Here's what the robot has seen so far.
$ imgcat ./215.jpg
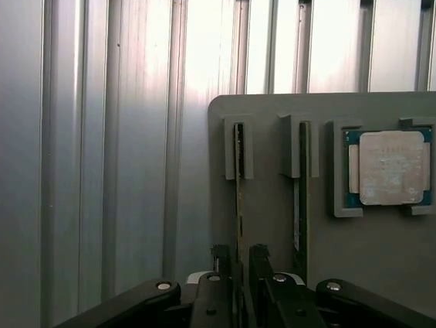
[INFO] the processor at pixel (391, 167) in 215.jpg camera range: 17.7 cm.
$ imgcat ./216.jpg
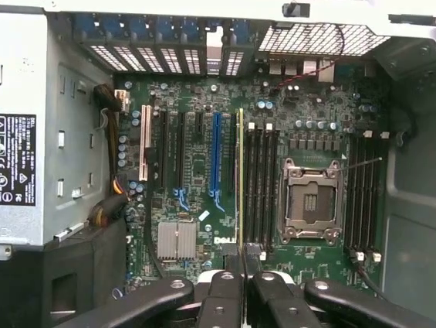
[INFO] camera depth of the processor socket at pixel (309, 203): 36.2 cm.
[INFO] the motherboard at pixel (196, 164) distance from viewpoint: 36.0 cm.
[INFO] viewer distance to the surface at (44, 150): 21.3 cm.
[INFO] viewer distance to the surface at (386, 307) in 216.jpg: 8.9 cm.
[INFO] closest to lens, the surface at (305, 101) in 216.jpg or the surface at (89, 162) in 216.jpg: The surface at (89, 162) in 216.jpg.
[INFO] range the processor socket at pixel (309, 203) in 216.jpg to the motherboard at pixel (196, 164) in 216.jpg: 14.3 cm.
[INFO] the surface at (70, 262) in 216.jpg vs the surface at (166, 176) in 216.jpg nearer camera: The surface at (70, 262) in 216.jpg.
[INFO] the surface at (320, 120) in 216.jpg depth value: 36.0 cm.
